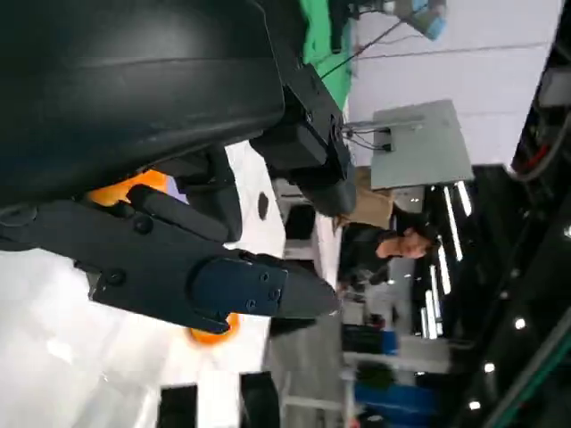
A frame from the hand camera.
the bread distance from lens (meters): not in view
distance from camera to the person (meters): 1.98
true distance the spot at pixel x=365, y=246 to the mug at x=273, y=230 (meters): not found
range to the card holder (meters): not in the image
the spot at pixel x=353, y=329 distance from the spot at pixel x=359, y=312 (meters): 0.36
